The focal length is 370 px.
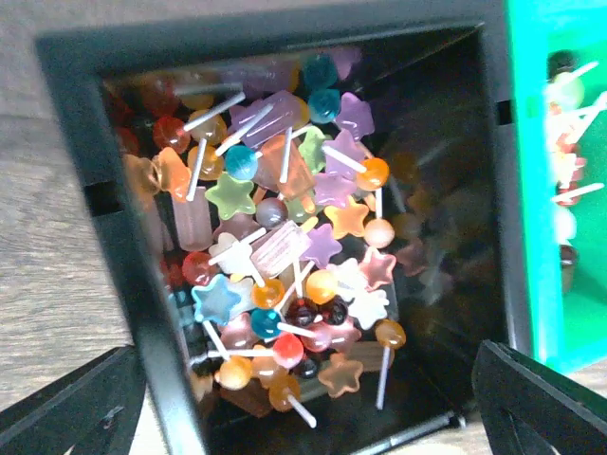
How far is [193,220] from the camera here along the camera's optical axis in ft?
0.518

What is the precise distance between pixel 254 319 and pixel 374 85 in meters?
0.118

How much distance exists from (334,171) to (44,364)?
151 mm

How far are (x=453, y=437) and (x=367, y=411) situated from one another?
0.097 meters

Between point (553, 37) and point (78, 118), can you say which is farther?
point (553, 37)

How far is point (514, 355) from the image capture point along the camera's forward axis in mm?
81

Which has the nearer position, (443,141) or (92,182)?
(92,182)

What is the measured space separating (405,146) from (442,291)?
0.063 m

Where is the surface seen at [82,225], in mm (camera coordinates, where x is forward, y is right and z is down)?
(153, -93, -2)

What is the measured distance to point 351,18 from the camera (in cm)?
9.5

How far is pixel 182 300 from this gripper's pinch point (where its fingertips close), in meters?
0.071

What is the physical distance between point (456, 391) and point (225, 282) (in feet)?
0.371

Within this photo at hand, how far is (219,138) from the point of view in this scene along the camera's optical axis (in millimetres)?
154

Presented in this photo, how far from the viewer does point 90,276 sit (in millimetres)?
157

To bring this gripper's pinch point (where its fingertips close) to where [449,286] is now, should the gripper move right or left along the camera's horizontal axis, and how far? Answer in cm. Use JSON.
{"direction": "right", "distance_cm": 5.7}

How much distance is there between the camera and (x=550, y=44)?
0.183m

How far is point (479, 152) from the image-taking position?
11.9cm

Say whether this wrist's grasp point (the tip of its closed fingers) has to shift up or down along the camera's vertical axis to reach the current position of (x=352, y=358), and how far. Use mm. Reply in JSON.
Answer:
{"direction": "down", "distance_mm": 29}

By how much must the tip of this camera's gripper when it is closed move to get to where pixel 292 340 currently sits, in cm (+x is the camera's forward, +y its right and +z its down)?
(7.4, -0.7, 1.5)

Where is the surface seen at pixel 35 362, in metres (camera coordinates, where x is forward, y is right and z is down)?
(0.156, -0.115, 0.056)

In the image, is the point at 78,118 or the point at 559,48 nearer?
the point at 78,118

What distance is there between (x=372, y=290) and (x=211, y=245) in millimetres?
81

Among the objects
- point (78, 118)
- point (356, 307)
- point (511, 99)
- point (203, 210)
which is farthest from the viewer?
point (356, 307)

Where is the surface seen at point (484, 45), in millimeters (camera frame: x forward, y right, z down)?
(106, 51, -53)

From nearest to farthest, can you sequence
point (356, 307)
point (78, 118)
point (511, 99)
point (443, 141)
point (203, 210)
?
point (78, 118) < point (511, 99) < point (443, 141) < point (203, 210) < point (356, 307)

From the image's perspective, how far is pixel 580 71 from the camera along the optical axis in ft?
0.628

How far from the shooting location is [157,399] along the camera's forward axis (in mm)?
94
